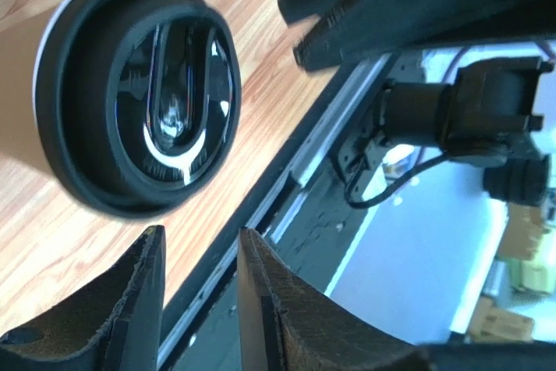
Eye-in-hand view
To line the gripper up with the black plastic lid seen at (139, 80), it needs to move 0.020 m to the left.
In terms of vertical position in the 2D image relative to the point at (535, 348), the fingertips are further up.
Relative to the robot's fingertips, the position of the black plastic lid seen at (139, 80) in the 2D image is higher.
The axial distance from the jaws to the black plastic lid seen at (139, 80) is 0.044 m.
